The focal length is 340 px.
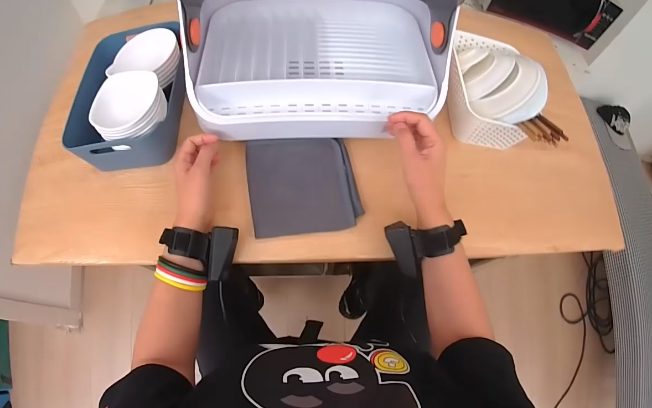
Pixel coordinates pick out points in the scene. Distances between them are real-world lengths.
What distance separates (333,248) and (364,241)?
0.044 metres

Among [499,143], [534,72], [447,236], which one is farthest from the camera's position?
[499,143]

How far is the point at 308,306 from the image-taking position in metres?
1.191

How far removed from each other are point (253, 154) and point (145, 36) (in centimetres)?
30.0

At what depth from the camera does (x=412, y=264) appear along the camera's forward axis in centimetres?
41.9

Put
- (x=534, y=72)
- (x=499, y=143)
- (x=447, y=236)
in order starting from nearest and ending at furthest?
1. (x=447, y=236)
2. (x=534, y=72)
3. (x=499, y=143)

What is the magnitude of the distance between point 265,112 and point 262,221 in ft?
0.535

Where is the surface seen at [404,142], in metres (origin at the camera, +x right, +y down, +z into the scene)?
(0.090, -0.072, 0.378)

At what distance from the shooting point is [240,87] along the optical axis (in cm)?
48.5

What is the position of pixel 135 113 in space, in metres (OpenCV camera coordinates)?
(-0.242, -0.124, 0.378)

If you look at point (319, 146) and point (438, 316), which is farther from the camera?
point (319, 146)

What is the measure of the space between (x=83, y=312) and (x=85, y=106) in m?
1.137

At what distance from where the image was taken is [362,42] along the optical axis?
0.553m

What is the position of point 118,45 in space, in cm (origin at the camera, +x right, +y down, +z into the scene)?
(-35.0, -28.8, 46.0)

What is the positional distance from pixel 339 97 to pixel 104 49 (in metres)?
0.409

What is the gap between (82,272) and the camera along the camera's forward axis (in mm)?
1191

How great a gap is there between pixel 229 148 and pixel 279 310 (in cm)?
83.1

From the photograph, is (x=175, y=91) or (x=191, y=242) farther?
(x=175, y=91)

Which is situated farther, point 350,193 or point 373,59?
point 373,59

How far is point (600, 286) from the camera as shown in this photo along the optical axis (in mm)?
1358

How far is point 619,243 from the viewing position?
0.505 meters

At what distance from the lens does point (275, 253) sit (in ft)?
1.465

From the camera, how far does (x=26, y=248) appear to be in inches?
17.18
